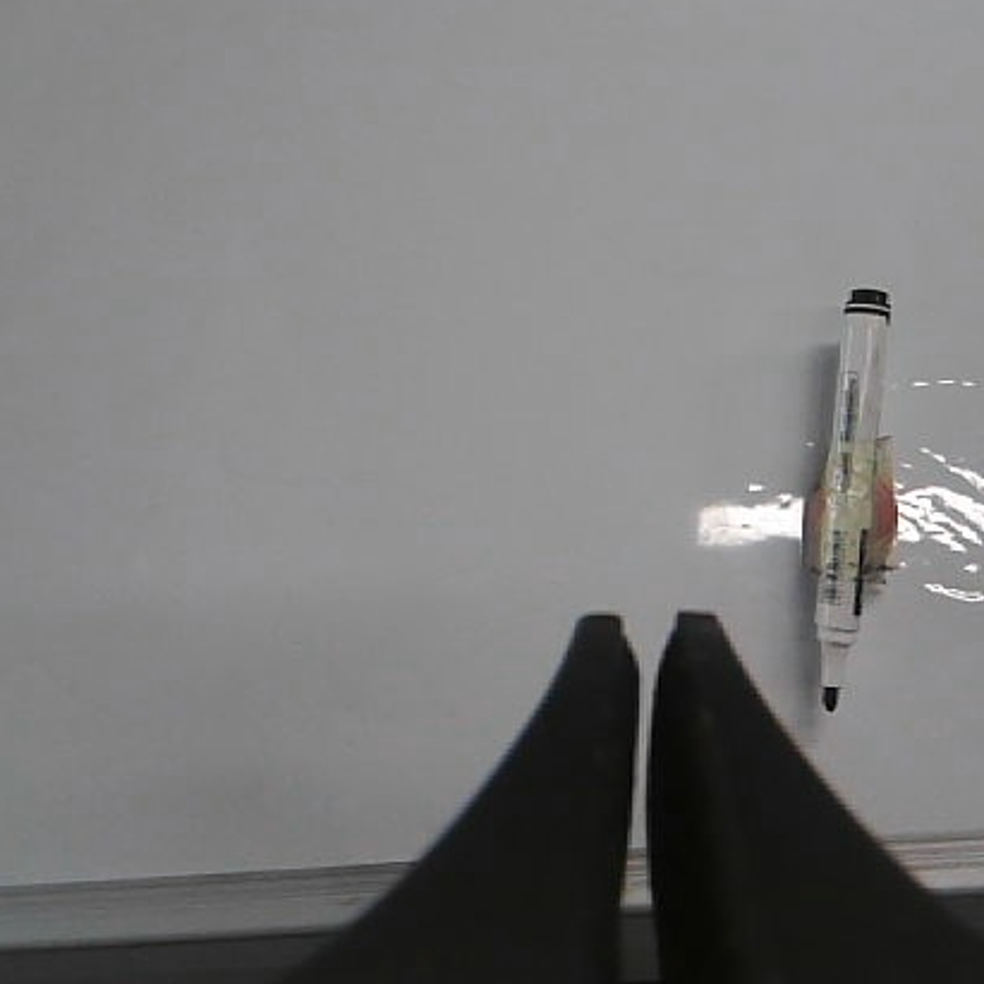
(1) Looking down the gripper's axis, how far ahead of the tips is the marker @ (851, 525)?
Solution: The marker @ (851, 525) lies ahead of the gripper tips, along the gripper axis, by 24.4 centimetres.
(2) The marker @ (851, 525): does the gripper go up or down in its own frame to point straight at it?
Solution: In the gripper's own frame, the vertical direction toward the marker @ (851, 525) is down.
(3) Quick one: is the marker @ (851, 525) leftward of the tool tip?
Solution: no
